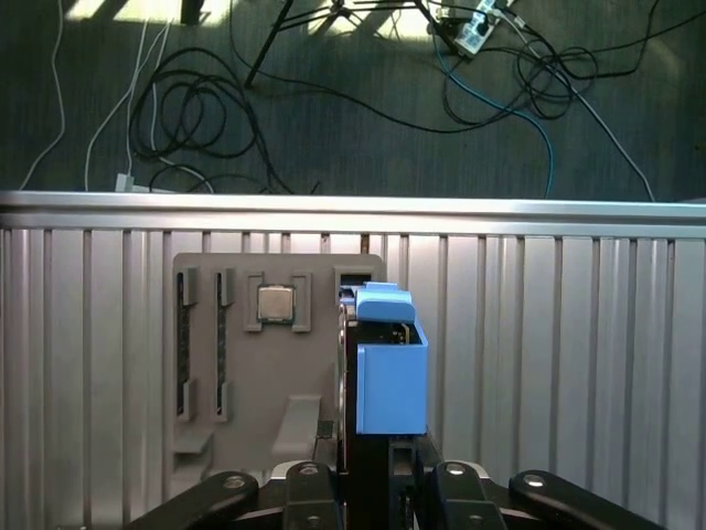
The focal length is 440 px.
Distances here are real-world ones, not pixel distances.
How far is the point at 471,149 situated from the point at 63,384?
1162 millimetres

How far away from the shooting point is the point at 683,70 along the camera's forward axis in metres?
1.28

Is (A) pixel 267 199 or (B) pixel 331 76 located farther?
(B) pixel 331 76

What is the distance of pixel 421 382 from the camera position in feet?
0.39

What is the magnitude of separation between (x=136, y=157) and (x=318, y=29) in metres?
0.65

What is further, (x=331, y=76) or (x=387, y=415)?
(x=331, y=76)

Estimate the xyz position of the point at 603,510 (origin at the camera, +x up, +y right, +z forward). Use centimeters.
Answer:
(-5.3, 5.6, 9.6)

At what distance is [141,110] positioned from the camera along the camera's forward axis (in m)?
1.27

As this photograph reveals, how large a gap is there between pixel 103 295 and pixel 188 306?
0.09 m

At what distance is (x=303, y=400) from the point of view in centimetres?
43.1

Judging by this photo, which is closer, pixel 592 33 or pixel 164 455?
pixel 164 455

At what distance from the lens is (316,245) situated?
439 millimetres

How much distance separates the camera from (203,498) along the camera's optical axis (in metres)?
0.10

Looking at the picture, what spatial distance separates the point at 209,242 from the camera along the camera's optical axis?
1.442ft

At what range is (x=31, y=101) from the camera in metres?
1.27

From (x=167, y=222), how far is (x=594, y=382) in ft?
1.53

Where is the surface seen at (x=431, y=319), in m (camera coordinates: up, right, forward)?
(-0.049, 0.080, 0.444)
